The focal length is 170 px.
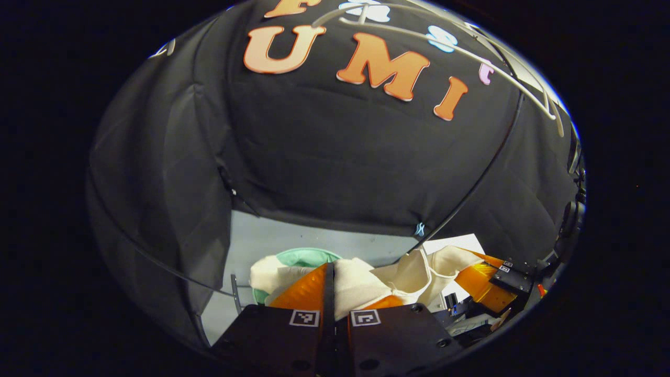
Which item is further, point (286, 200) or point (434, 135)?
point (286, 200)

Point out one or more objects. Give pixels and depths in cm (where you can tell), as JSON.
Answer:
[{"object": "white hanger", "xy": [450, 49]}, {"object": "laundry hamper", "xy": [303, 255], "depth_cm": 56.2}, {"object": "cream garment", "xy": [361, 285], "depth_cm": 10.0}]

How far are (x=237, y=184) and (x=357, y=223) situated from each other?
2.655 ft

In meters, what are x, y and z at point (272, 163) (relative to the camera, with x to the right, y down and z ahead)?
(-0.317, -0.159, 0.794)

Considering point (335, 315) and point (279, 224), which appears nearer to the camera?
point (335, 315)

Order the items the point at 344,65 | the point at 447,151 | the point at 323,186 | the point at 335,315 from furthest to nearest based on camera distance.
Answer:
the point at 323,186
the point at 447,151
the point at 344,65
the point at 335,315

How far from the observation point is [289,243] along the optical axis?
927 millimetres

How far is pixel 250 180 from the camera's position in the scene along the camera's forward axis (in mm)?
877

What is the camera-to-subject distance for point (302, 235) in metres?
1.00

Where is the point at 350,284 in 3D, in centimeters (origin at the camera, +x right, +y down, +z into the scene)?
(1.1, 7.6, 10.2)

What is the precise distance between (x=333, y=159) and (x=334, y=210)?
1.240ft

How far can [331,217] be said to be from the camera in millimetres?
1051

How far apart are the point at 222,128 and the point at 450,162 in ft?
3.72

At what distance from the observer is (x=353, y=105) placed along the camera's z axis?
23.67 inches

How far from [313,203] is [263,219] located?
35.2 cm

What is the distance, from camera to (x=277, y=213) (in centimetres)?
102.5

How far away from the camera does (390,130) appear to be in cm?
66.0

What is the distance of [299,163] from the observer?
2.610 feet
